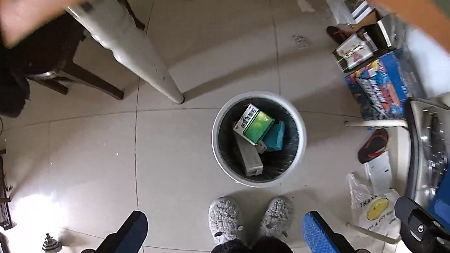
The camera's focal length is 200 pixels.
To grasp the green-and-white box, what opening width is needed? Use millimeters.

78

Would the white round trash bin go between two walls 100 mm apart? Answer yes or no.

no

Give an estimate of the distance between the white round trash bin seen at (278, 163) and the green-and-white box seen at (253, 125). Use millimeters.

141

